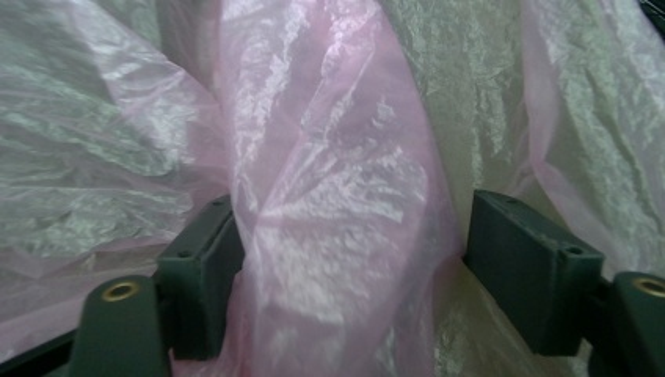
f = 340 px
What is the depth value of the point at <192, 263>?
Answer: 6.6 centimetres
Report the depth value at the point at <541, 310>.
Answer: 7.3 centimetres
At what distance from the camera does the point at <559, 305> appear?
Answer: 7.1 centimetres
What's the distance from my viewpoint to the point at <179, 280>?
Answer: 6.7 centimetres
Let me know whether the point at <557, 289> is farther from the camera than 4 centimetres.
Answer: yes
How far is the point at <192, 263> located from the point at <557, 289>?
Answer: 7.4 centimetres
